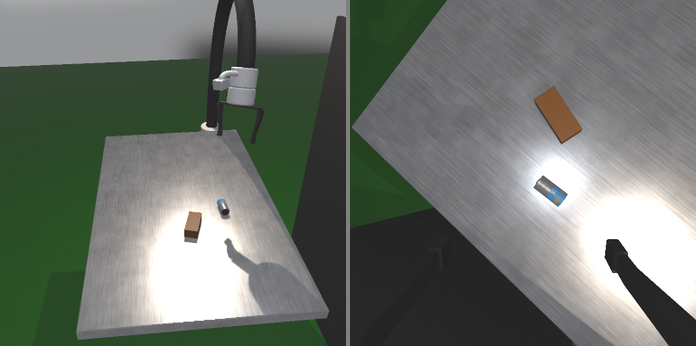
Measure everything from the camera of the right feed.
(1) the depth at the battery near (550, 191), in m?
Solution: Its depth is about 0.351 metres.
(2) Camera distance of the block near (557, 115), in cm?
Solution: Its depth is about 35.0 centimetres.
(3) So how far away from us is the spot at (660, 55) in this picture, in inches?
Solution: The depth is 13.9 inches.
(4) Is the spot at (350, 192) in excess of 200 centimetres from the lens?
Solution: No
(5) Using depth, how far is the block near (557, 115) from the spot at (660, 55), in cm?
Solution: It comes to 18.8 centimetres.
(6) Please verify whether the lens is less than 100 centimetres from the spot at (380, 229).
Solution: Yes
